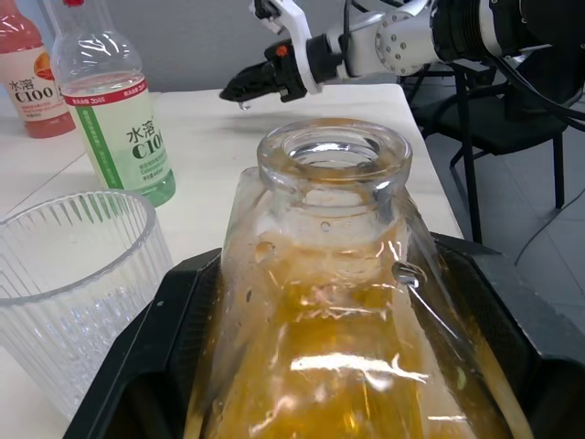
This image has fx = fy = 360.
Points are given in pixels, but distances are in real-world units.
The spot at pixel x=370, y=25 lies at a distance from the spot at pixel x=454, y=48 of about 8 cm.
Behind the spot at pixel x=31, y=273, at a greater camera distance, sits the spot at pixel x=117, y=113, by 12 cm.
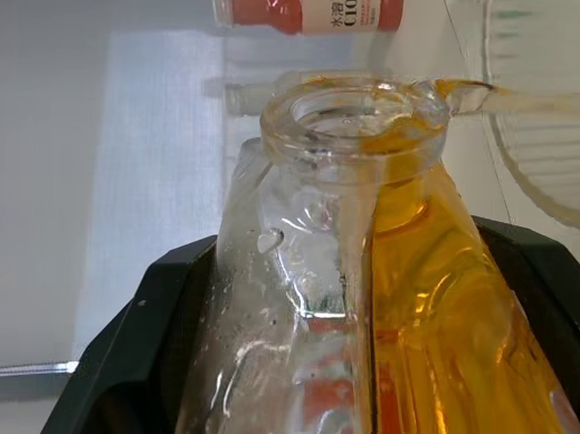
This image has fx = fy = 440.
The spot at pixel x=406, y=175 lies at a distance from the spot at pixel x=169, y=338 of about 5 cm.
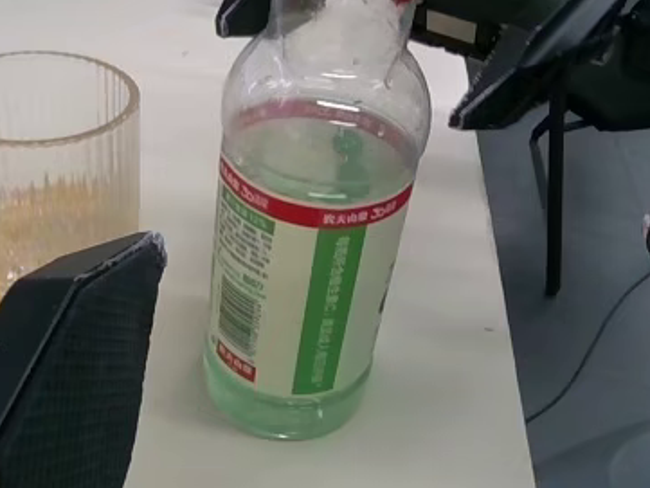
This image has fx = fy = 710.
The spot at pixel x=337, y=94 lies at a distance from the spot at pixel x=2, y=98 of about 14 cm.
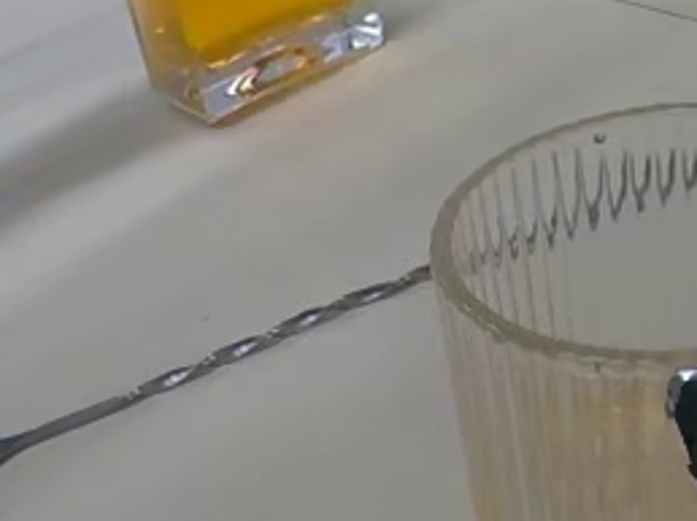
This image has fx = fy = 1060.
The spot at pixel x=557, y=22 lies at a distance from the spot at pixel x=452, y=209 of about 29 cm.
